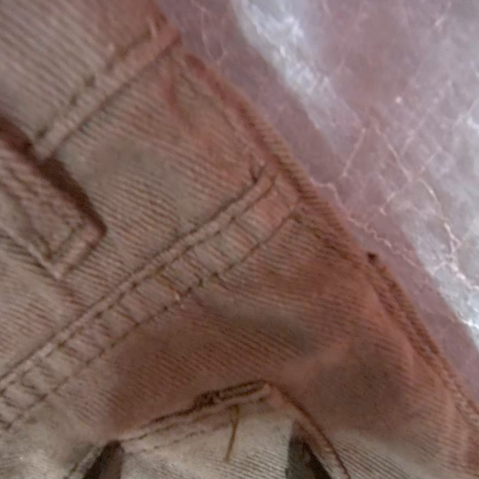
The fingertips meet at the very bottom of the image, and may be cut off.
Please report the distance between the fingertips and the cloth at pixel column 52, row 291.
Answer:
The cloth at pixel column 52, row 291 is 6 cm away.
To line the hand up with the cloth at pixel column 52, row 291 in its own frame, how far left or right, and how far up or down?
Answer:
The gripper should go 4 cm left and 4 cm up.
